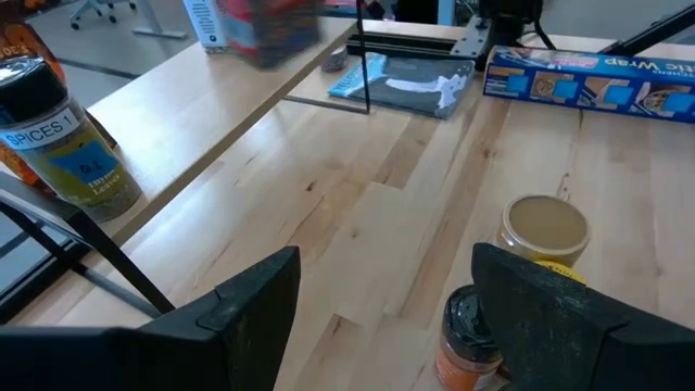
Input: need to line up on the black lid at (x=33, y=88), how much each way
In m, please. Leave out the unit. Count left and up as positive.
Output: [0.185, 0.047]
Input: need to line up on the dark-lidded jar at (x=49, y=134), how much each way
In m, please. Leave out the unit. Count left and up as positive.
Output: [0.185, 0.022]
Input: I want to know the distance between the gripper fingertips and the gold-lidded jar at (x=544, y=232). In m, please. Leave out the unit.
Output: 0.192
Input: How far is it, along the gripper's heading, from the fingertips to the black lid at (x=33, y=88), in m? Leave out the unit.
Output: 0.103
